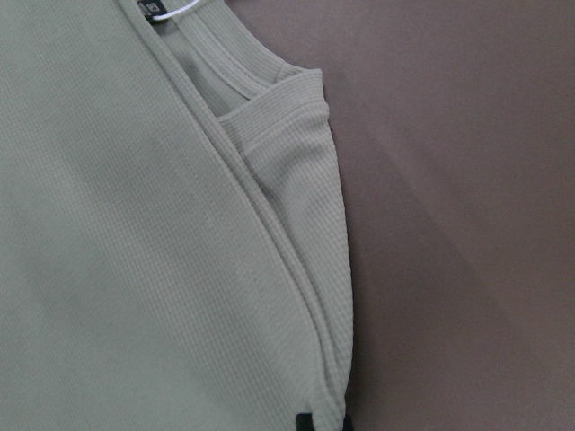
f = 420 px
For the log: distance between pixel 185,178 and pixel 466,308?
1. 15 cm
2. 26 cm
1
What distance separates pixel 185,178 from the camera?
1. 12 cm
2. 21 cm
2
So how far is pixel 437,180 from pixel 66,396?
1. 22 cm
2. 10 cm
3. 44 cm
1
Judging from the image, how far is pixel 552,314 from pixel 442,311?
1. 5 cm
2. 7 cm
1
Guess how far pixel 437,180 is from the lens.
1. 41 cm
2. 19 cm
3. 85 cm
2
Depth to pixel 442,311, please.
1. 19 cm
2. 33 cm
1
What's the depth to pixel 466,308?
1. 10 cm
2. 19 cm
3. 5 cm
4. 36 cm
2
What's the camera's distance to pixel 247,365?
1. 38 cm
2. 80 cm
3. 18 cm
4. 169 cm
3
